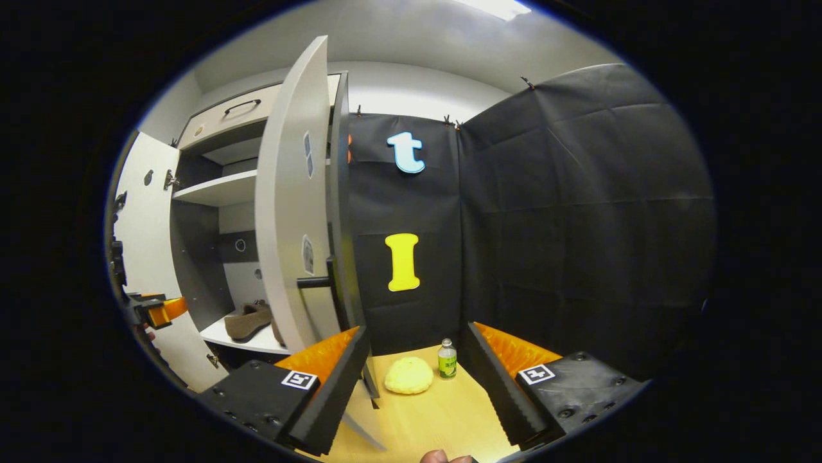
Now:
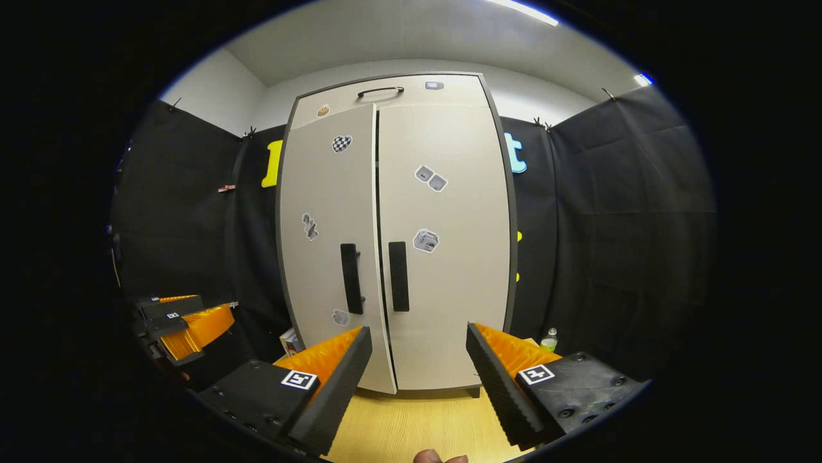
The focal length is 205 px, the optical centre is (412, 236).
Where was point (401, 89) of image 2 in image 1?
[258, 101]
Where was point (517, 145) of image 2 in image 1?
[417, 145]
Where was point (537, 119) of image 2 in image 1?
[447, 117]
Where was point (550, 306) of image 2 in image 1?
[462, 311]
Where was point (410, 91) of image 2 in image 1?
[265, 103]
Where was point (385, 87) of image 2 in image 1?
[247, 101]
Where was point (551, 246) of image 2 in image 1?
[455, 248]
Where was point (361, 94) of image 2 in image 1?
[227, 110]
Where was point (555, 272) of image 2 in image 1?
[463, 275]
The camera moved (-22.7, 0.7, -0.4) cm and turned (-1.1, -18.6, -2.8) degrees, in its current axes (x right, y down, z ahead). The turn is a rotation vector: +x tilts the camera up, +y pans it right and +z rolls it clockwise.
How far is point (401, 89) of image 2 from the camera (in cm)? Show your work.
In image 1: (258, 101)
Lens distortion: too large to triangulate
Estimated depth ≈ 37.4 cm
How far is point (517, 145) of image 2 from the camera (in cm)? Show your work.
In image 1: (417, 145)
Lens distortion: too large to triangulate
Estimated depth ≈ 98.8 cm
